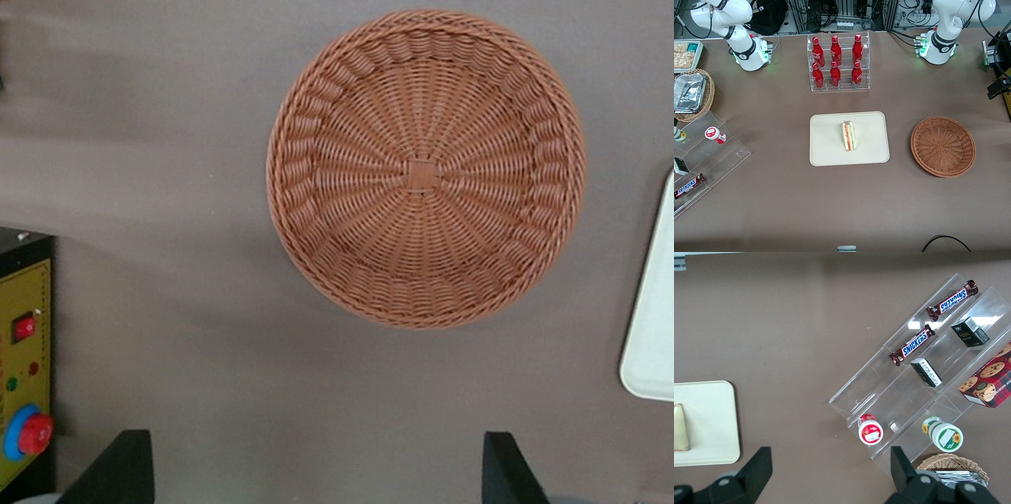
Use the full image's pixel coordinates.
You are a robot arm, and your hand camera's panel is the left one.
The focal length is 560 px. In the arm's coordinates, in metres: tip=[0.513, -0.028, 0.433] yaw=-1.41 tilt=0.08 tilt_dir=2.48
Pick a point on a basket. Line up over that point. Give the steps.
Basket: pixel (426, 165)
Spot straight below the gripper: (374, 221)
Error right in the image: about 0.052 m
Error up in the image: about 0.055 m
Image right, in the arm's axes = (cos(yaw), sin(yaw)) = (cos(-1.41), sin(-1.41)) = (0.160, -0.987)
Image up, in the arm's axes = (-sin(yaw), cos(yaw)) = (0.987, 0.160)
Move = error right * image right + error up * image up = 0.052 * (0.160, -0.987) + 0.055 * (0.987, 0.160) = (0.063, -0.043) m
New position = tip + move = (0.513, -0.028) + (0.063, -0.043) = (0.576, -0.071) m
Length of the move = sqrt(0.063^2 + (-0.043)^2) = 0.076 m
Lined up before the move (within 0.02 m)? 0.076 >= 0.02, so no
